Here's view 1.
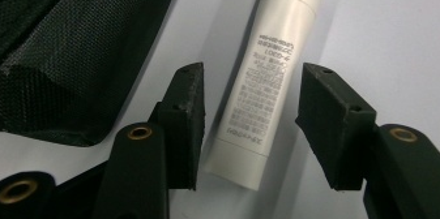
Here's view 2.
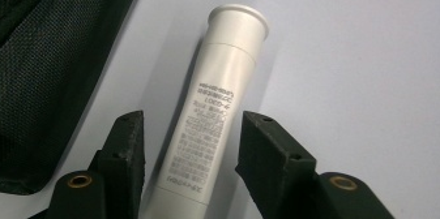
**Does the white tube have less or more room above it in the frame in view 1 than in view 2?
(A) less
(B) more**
A

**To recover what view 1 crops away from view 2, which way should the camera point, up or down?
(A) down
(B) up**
B

